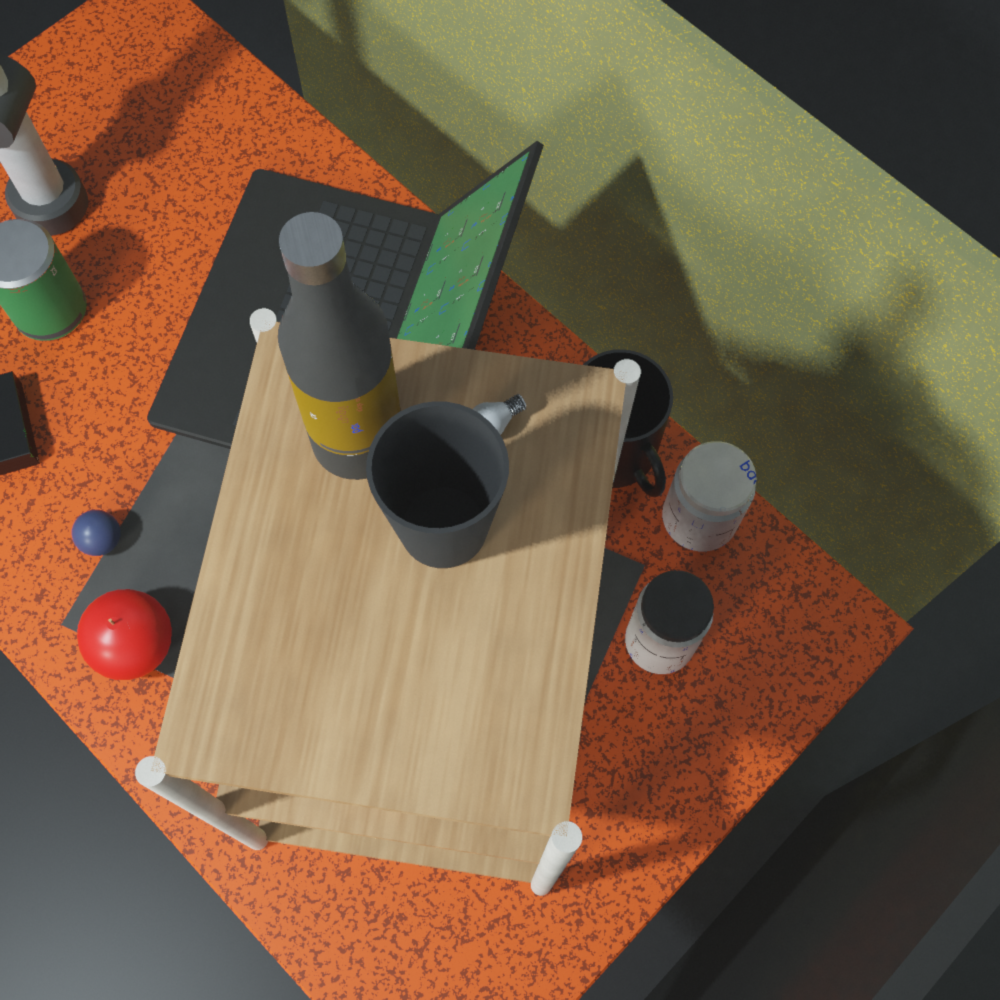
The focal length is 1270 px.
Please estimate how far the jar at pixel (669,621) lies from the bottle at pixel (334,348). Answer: About 0.472 m.
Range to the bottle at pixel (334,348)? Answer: About 0.657 m.
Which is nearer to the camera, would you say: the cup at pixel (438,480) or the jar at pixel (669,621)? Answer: The cup.
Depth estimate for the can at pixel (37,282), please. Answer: About 1.163 m.
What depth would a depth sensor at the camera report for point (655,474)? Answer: About 1.118 m.
